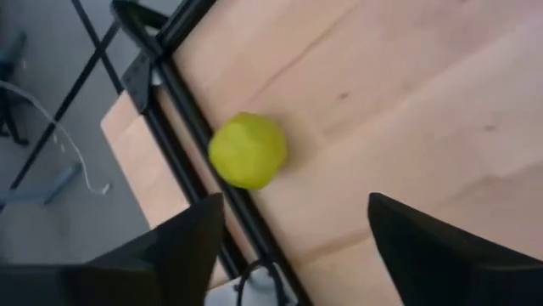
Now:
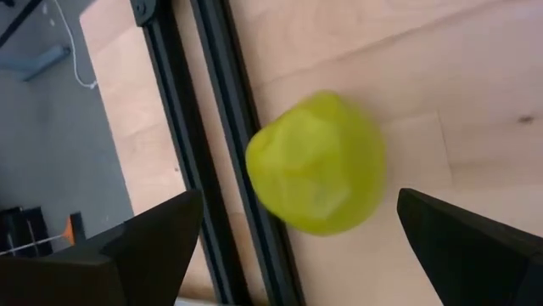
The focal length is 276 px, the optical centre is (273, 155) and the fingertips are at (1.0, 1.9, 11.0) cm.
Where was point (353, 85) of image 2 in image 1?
[263, 108]
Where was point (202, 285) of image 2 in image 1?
[221, 278]
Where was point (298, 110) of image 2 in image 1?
[226, 123]
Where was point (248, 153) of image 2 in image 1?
[209, 152]
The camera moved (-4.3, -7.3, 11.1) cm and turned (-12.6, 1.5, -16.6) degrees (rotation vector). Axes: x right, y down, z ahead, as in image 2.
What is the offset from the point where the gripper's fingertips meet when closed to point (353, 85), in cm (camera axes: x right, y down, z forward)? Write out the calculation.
Same point in image 1: (263, 108)
Lens distortion: small
Corrected for the turn = (263, 108) rotated by (12.6, -1.5, 16.6) degrees = (279, 41)
Parallax in x = 279 - 353 = -74 px
Pixels from centre = 279 - 273 = 6 px
Depth = (focal length × move right - pixels from centre × move ahead) / parallax = (276 × (-4.3) - 6 × 11.1) / (-74) = (-1186.8 - 66.6) / (-74) = -1253.4 / (-74) = 16.9 cm
Right of the camera = (x - centre x) × depth / focal length = (353 - 273) × 16.9 / 276 = 4.9 cm
Down from the camera = (y - centre y) × depth / focal length = (85 - 155) × 16.9 / 276 = -4.3 cm
From the fingertips = (right, down, depth) - fingertips = (4.9, -4.3, 16.9) - (1.0, 1.9, 11.0) = (3.9, -6.2, 5.9) cm
If I closed now, would that point be between the fingertips? no
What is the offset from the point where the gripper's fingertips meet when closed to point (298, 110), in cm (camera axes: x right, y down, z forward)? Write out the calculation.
Same point in image 1: (226, 123)
Lens distortion: small
Corrected for the turn = (226, 123) rotated by (12.6, -1.5, 16.6) degrees = (237, 45)
Parallax in y = 45 - 110 = -65 px
Pixels from centre = 45 - 155 = -110 px
Depth = (focal length × move down - pixels from centre × move ahead) / parallax = (276 × (-7.3) - (-110) × 11.1) / (-65) = (-2014.8 - (-1221)) / (-65) = -793.8 / (-65) = 12.2 cm
Right of the camera = (x - centre x) × depth / focal length = (298 - 273) × 12.2 / 276 = 1.1 cm
Down from the camera = (y - centre y) × depth / focal length = (110 - 155) × 12.2 / 276 = -2.0 cm
From the fingertips = (right, down, depth) - fingertips = (1.1, -2.0, 12.2) - (1.0, 1.9, 11.0) = (0.1, -3.9, 1.2) cm
If I closed now, would that point be between the fingertips? no
